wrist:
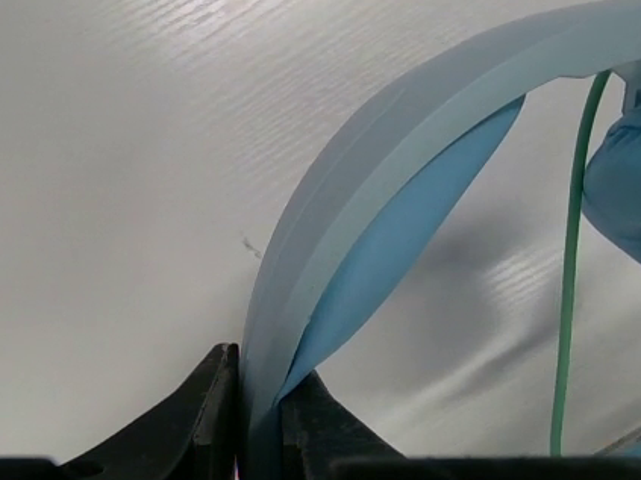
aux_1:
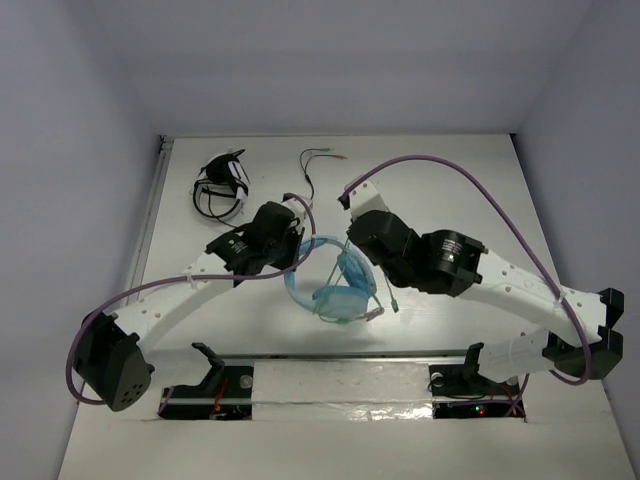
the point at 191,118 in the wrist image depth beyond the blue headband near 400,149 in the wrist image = 0.153 metres
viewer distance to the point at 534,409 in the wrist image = 0.304 metres
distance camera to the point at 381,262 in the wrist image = 0.113 metres
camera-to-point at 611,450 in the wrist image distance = 0.313 metres
